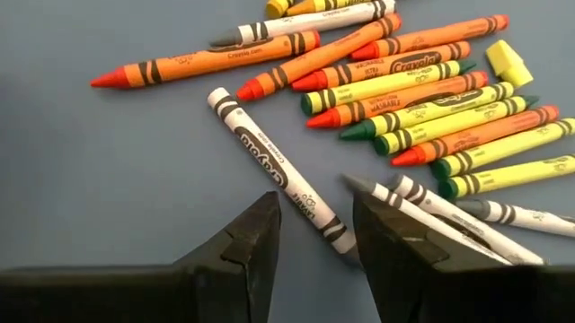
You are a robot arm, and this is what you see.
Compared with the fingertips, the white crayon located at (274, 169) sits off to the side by 1.6 centimeters to the left.
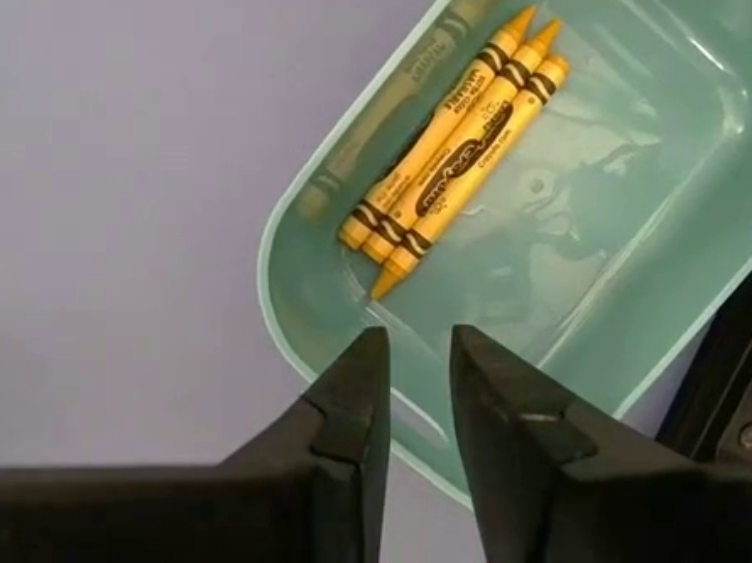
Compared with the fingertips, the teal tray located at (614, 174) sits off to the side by 6.5 centimeters to the right.
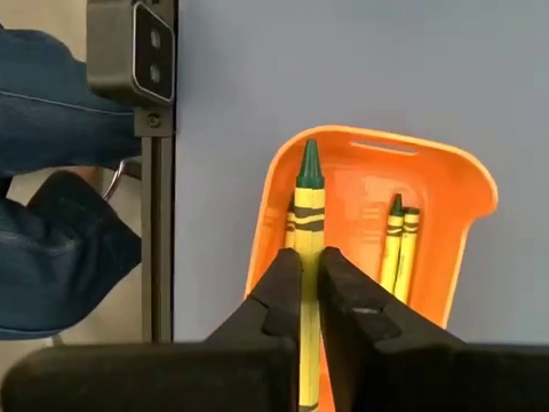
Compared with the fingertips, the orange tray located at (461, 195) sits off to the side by 8.1 centimeters to the right.
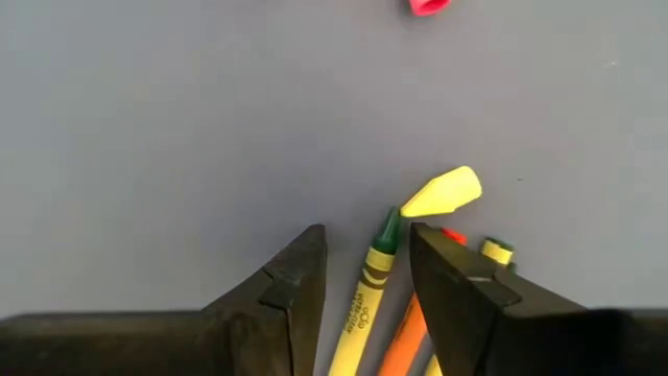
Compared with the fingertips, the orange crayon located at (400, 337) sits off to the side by 1.2 centimeters to the right.
